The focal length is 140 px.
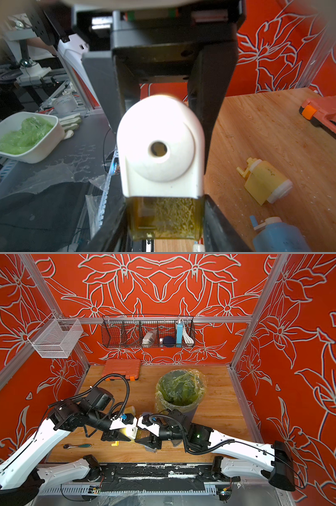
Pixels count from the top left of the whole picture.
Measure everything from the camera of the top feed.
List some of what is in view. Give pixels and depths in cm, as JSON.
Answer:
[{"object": "yellow sharpener", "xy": [267, 183], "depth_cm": 29.3}]

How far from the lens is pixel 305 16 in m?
0.530

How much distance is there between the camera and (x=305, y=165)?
0.394 meters

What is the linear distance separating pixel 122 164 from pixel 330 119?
66.6 cm

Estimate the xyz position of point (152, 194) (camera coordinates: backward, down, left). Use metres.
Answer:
(-0.075, 0.033, 0.008)

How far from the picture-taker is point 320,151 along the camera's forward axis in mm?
421

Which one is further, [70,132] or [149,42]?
[70,132]

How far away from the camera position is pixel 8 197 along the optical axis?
15.18 inches

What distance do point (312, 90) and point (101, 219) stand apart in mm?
980

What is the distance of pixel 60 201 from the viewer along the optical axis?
1.205 ft

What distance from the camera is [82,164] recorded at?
44.1 centimetres

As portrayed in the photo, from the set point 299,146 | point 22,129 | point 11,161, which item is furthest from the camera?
point 22,129

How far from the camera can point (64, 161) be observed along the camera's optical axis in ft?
1.491

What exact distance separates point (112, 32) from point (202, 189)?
0.095 m

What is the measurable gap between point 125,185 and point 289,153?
518 mm

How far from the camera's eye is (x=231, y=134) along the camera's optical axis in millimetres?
489

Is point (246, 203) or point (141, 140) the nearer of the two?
point (141, 140)

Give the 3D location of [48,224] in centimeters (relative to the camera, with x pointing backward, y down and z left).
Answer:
(-33.2, 21.7, 28.2)
